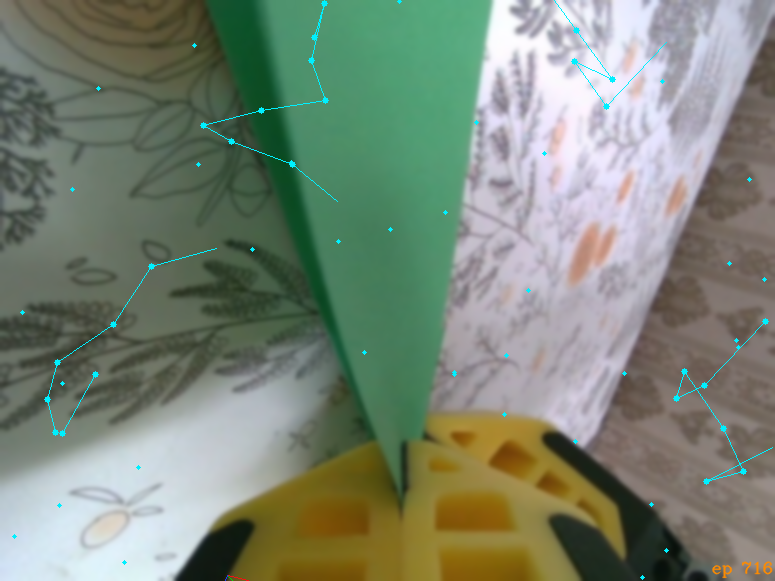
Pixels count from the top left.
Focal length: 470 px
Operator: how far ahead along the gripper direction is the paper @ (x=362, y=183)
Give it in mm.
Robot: 36 mm.
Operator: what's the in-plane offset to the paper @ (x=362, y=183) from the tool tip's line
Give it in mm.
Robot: Move the gripper 8 mm to the left and 48 mm up.
